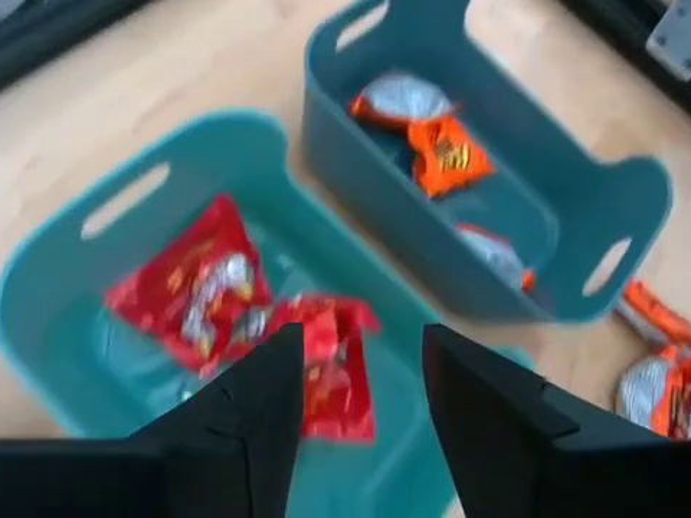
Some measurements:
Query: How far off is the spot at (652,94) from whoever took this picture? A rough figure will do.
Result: 42 cm
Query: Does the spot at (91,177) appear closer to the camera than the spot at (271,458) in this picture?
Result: nope
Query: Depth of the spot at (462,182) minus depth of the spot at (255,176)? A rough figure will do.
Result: 7 cm
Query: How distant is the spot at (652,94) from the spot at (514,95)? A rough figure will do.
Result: 20 cm
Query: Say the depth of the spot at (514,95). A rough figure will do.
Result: 31 cm
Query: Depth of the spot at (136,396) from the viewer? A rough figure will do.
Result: 23 cm
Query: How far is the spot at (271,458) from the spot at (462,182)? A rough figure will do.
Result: 27 cm
